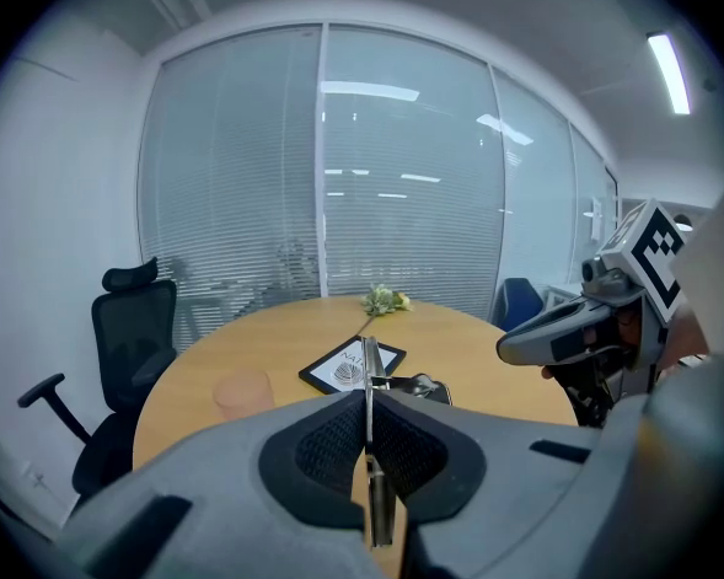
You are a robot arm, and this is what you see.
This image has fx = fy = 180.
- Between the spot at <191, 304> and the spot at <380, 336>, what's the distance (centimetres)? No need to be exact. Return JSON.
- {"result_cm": 105}
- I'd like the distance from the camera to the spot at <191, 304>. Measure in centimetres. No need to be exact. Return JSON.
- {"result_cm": 81}
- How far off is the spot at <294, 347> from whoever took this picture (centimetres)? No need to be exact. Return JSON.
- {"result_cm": 46}
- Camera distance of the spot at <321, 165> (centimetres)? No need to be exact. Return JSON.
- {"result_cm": 74}
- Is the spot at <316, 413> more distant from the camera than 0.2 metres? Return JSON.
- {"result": false}
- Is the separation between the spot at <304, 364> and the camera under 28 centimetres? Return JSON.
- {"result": false}
